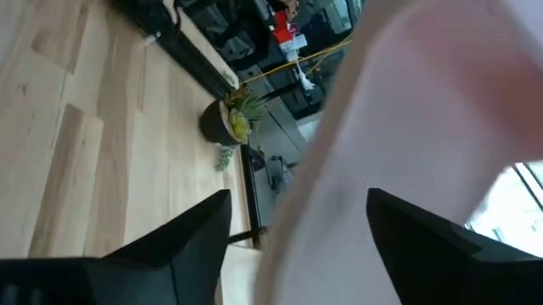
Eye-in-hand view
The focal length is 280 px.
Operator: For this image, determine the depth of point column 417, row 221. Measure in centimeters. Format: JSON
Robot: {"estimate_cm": 7.5}
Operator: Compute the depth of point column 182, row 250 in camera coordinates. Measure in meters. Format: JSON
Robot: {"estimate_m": 0.062}
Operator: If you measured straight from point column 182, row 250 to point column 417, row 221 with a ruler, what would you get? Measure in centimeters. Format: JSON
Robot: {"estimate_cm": 6.2}
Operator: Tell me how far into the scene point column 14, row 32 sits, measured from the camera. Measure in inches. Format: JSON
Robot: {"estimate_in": 10.6}
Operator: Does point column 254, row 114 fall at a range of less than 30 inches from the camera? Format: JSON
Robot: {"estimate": true}
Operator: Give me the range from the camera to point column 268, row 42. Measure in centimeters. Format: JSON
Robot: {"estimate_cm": 316.9}
